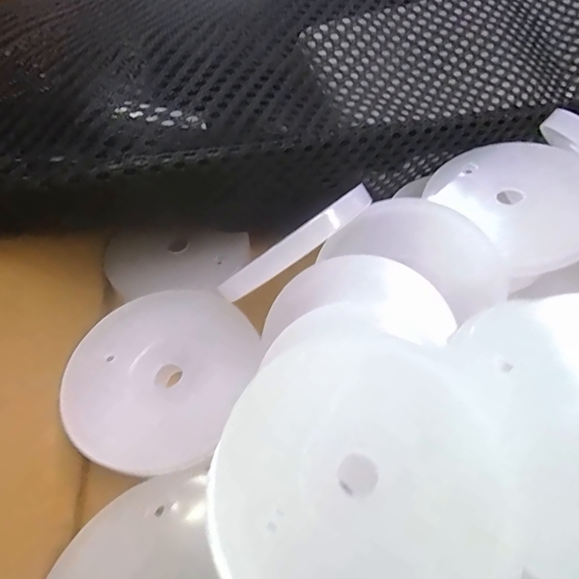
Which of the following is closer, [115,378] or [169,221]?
[115,378]

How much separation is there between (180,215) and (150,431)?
0.229ft

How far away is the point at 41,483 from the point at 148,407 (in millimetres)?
28

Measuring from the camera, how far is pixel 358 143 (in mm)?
117

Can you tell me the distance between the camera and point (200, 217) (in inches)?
5.23

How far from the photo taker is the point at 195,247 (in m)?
0.139

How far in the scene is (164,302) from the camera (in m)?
0.120

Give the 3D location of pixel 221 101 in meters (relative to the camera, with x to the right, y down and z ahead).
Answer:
(-0.019, -0.054, 0.114)

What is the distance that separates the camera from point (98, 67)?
0.374 ft

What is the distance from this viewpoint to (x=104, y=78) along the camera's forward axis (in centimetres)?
11.4

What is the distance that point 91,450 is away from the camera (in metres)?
0.098

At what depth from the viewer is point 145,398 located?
0.106m

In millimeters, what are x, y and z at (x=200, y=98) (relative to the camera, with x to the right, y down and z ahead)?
(-25, -54, 112)

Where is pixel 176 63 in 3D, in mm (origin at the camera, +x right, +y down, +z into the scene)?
(-33, -66, 116)

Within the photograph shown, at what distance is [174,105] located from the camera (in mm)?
113

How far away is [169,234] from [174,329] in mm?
39
